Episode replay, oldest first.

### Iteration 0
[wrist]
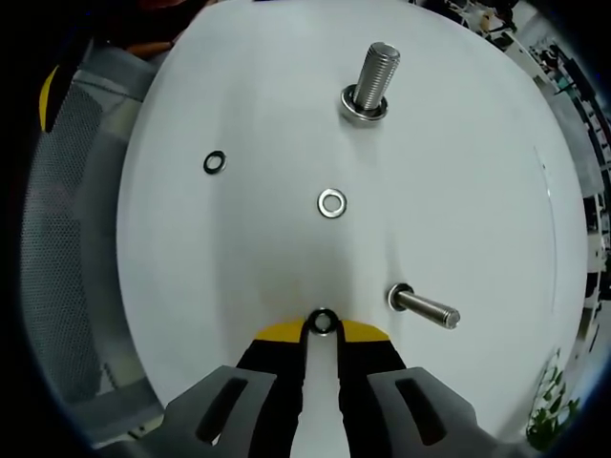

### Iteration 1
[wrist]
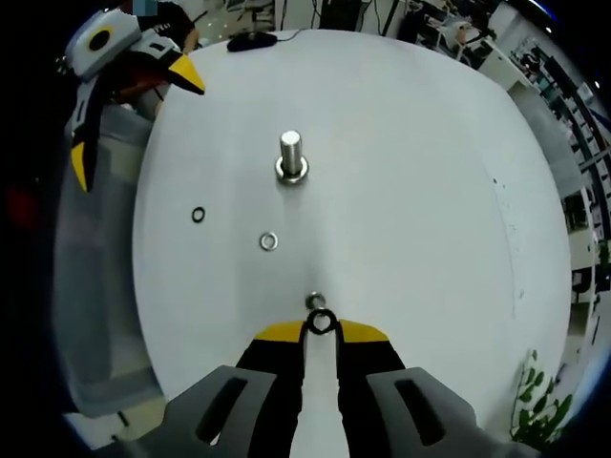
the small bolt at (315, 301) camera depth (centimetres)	19
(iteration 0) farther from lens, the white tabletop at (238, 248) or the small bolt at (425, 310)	white tabletop

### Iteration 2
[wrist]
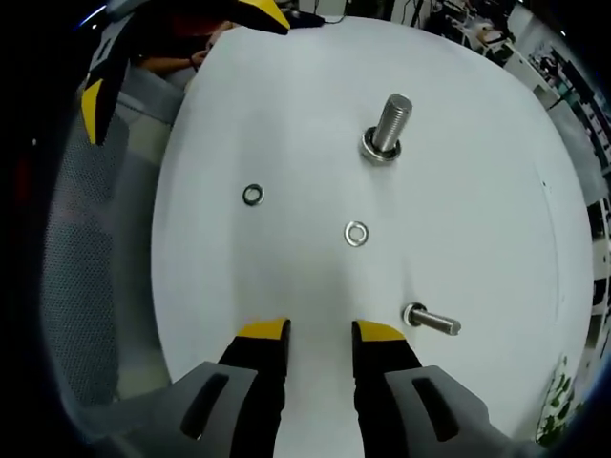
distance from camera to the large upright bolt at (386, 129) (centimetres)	13
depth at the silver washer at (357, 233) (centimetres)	15
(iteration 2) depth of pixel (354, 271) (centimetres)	15
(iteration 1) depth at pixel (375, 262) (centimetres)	20
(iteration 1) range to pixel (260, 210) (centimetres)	21
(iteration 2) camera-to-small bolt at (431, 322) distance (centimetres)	10
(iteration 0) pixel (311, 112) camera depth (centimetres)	13
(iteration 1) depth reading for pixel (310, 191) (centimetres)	21
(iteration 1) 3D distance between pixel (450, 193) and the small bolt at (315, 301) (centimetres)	22
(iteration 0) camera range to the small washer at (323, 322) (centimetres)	12
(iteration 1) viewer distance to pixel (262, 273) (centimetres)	19
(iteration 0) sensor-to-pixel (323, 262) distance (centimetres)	12
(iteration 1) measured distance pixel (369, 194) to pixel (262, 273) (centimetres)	14
